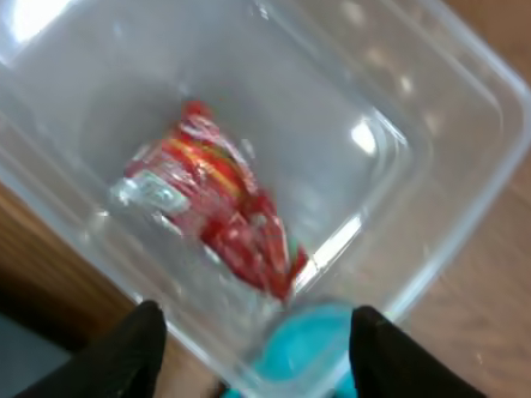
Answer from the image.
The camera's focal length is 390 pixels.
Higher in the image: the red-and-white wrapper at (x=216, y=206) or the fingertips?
The red-and-white wrapper at (x=216, y=206)
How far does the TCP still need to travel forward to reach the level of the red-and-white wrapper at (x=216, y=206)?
About 12.5 cm
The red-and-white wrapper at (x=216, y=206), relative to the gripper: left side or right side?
Left
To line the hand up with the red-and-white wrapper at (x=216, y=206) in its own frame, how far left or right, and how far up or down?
2.4 cm to the left, 3.9 cm down
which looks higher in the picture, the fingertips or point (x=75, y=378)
The fingertips
